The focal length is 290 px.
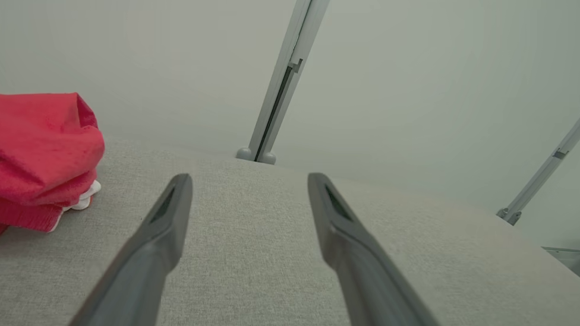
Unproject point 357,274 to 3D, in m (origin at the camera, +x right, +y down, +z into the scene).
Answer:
(0.016, 0.026, 0.071)

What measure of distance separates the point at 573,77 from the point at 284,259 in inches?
44.92

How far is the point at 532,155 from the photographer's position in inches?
42.23

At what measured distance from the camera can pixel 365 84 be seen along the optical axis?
77.5cm

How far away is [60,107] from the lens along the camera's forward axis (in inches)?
7.65

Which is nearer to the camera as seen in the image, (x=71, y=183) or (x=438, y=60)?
(x=71, y=183)

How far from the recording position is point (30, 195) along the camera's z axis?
5.87 inches

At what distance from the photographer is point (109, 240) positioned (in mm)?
221

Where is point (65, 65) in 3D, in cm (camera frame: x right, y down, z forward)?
(-47.4, -20.8, 55.8)

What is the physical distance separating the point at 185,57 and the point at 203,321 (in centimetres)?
57.4

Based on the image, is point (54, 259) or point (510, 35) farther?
point (510, 35)

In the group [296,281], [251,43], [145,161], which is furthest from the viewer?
[251,43]

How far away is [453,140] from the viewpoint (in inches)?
37.37

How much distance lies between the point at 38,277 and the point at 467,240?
1.780ft

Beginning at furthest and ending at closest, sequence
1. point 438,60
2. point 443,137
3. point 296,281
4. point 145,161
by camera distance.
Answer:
point 443,137
point 438,60
point 145,161
point 296,281

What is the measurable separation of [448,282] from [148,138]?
2.166ft

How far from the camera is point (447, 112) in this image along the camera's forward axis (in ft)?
2.91

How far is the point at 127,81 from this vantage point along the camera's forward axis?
611 millimetres

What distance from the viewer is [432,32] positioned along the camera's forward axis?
0.75 meters

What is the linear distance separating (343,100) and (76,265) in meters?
0.70

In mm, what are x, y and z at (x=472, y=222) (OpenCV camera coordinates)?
(331, 109, 565)

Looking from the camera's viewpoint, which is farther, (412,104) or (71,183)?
(412,104)

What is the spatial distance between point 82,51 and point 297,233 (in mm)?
587
